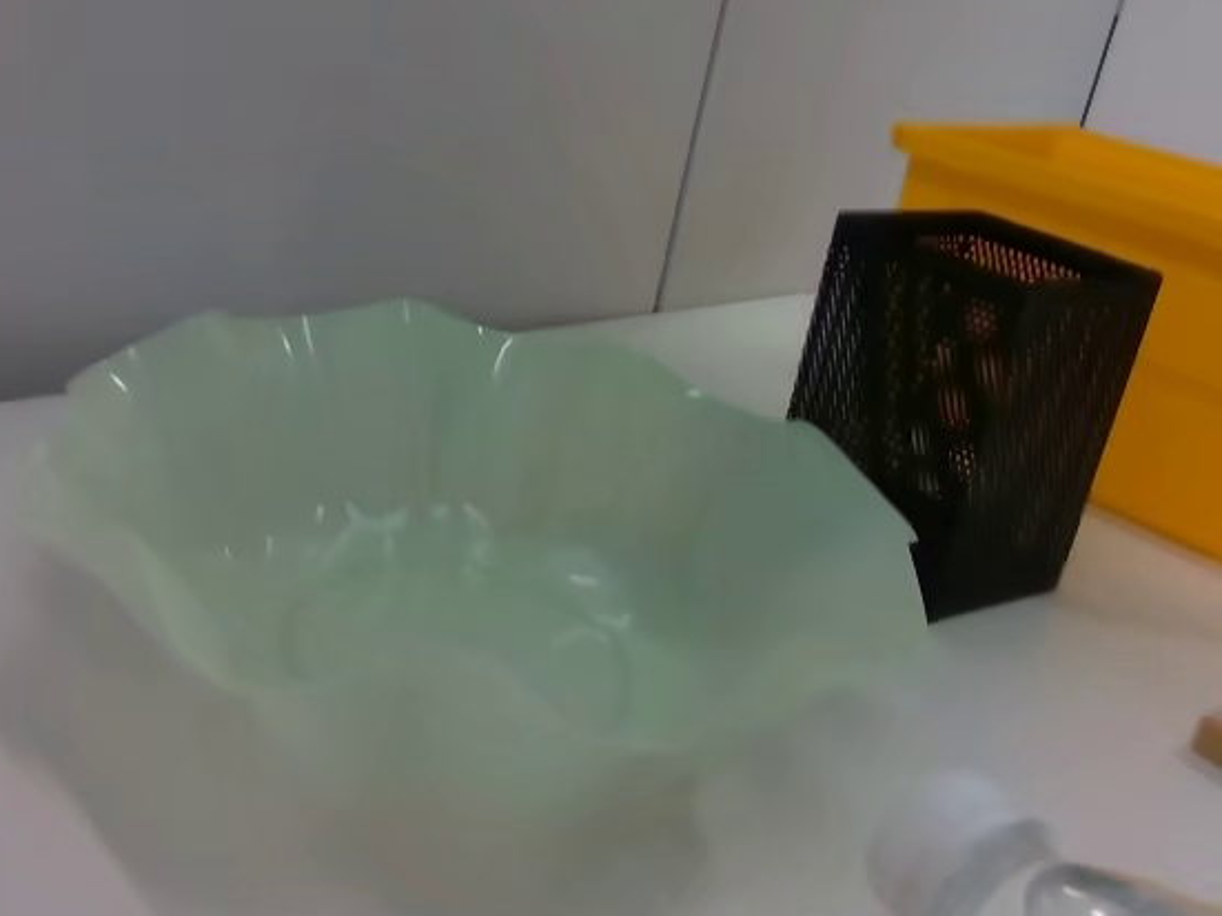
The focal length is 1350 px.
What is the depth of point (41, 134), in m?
0.443
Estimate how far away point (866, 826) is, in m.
0.321
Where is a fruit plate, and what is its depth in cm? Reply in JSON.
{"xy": [138, 429], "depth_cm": 35.3}
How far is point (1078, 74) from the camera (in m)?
0.879
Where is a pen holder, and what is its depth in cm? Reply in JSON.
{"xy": [968, 409], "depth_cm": 39.8}
